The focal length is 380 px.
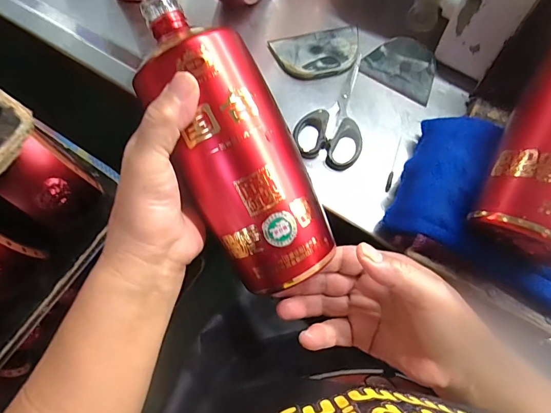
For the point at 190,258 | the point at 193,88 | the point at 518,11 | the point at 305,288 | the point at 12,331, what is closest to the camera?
the point at 193,88

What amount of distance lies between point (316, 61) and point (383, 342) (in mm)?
281

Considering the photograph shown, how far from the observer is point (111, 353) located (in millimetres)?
223

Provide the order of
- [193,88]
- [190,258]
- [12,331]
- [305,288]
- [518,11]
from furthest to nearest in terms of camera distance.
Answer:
[12,331] > [518,11] > [305,288] > [190,258] > [193,88]

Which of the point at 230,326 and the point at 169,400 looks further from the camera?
the point at 230,326

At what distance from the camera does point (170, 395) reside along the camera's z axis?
0.34 meters

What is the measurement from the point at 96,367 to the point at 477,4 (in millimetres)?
413

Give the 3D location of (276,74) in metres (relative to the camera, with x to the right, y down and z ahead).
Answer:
(0.001, -0.143, 0.404)

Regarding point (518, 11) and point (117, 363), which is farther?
point (518, 11)

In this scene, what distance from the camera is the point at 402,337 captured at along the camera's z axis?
265mm

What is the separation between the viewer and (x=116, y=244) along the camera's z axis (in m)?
0.22

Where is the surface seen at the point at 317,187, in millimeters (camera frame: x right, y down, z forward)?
(40, -18, 356)

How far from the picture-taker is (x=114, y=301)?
0.722ft

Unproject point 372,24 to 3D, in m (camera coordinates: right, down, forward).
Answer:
(0.110, -0.206, 0.425)

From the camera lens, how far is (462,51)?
0.37 metres

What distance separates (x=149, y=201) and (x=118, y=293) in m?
0.06

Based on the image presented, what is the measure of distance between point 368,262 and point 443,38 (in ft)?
0.89

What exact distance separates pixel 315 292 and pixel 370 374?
9.7 centimetres

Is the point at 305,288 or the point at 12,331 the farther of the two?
the point at 12,331

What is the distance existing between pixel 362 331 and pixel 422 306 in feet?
0.20

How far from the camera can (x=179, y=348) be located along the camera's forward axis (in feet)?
1.20

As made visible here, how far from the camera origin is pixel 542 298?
264mm

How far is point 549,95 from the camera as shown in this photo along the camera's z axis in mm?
251
